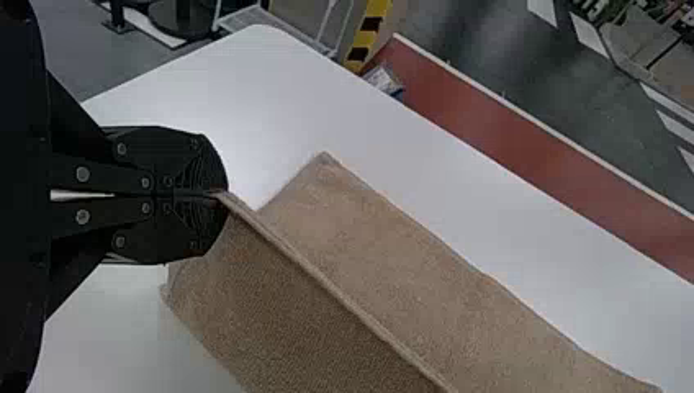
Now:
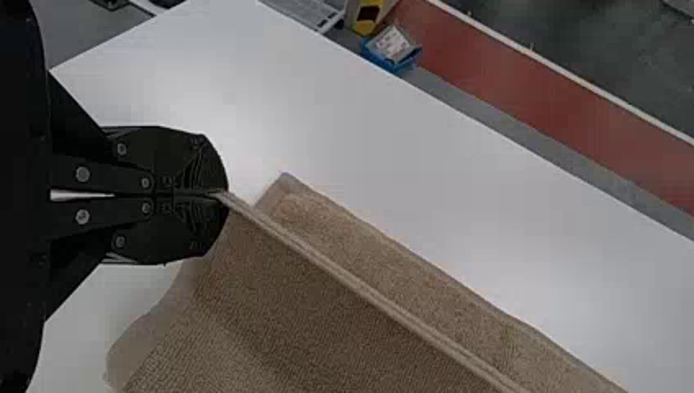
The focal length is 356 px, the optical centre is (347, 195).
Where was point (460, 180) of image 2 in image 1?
[447, 182]
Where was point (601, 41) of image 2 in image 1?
[564, 94]
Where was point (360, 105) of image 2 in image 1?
[371, 121]
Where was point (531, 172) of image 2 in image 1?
[501, 182]
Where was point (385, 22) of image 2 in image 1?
[374, 62]
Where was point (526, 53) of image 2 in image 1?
[498, 99]
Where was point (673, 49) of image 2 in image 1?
[625, 107]
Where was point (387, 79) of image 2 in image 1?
[390, 103]
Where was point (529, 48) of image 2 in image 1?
[501, 95]
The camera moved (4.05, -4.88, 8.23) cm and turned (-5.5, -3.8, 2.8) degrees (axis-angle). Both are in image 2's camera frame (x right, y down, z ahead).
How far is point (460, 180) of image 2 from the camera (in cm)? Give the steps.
Same point in image 1: (447, 182)
Lens distortion: small
Without the rotation = (447, 182) rotated by (5.5, 3.8, -2.8) degrees = (472, 141)
Disparity in y = 141 - 180 = -39 px
Pixels from centre = 141 - 195 = -54 px
Depth = (focal length × move down - pixels from centre × move ahead) / disparity = (356 × (-4.88) - (-54) × 8.23) / (-39) = (-1737.28 - (-444.42)) / (-39) = -1292.86 / (-39) = 33.2 cm
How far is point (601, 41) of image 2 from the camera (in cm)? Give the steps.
Same point in image 1: (564, 94)
Lens distortion: small
Without the rotation = (564, 94) rotated by (5.5, 3.8, -2.8) degrees = (600, 38)
Disparity in y = 38 - 41 = -3 px, too small to triangulate
Depth ≈ 317.0 cm
